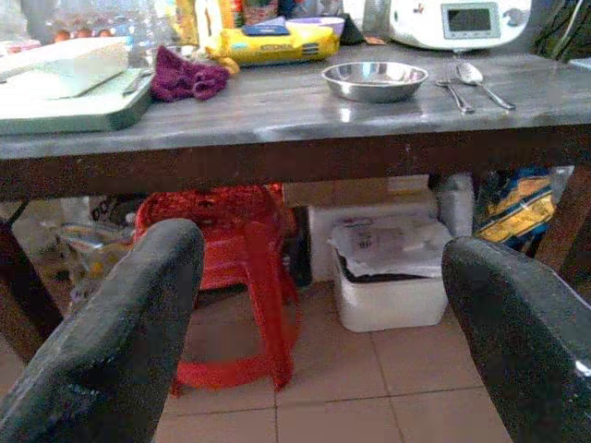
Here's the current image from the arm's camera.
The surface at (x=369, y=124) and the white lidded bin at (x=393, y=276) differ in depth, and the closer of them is the surface at (x=369, y=124).
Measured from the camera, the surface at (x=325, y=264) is one hundred seven centimetres away.
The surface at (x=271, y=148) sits forty-seven centimetres from the camera.
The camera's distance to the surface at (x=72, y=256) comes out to ninety-six centimetres.
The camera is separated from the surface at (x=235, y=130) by forty-seven centimetres.
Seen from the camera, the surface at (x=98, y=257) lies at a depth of ninety-four centimetres.
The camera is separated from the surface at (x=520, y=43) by eighty-four centimetres.
